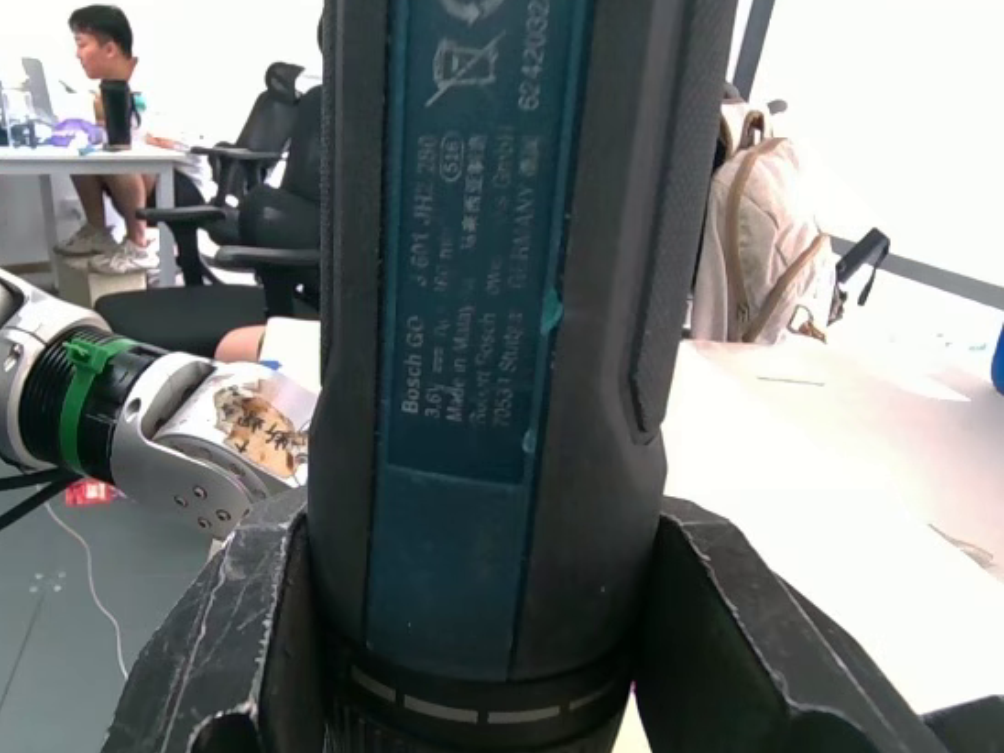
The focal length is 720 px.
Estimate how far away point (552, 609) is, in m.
0.07
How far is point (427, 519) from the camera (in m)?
0.07
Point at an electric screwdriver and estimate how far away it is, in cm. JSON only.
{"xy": [521, 136], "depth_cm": 5.6}
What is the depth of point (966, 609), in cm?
33.7
